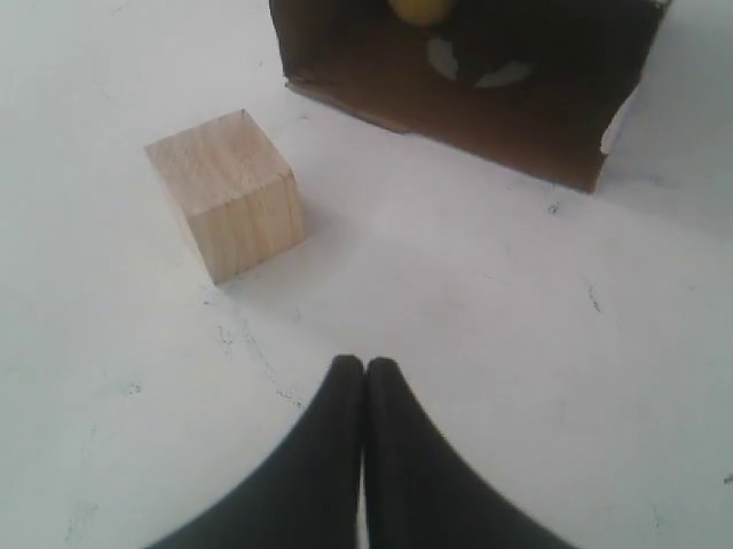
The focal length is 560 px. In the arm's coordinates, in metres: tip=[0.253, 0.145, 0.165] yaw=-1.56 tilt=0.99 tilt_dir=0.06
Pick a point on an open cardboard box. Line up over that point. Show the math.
Open cardboard box: pixel (522, 132)
Going straight down, the gripper lands at: (381, 537)
Error right in the picture ≈ 0.103 m
Error up in the picture ≈ 0.258 m
Picture right, in the arm's axes = (cos(yaw), sin(yaw)) = (cos(-1.56), sin(-1.56)) = (0.011, -1.000)
Picture up, in the arm's axes = (-sin(yaw), cos(yaw)) = (1.000, 0.011)
Move = error right × picture right + error up × picture up = 0.103 × (0.011, -1.000) + 0.258 × (1.000, 0.011) = (0.259, -0.100) m
New position = tip + move = (0.253, 0.145) + (0.259, -0.100) = (0.512, 0.045) m
Length of the move = √(0.259² + (-0.100)²) = 0.278 m
Lined up before the move (within 0.02 m)? 0.278 ≥ 0.02, so no
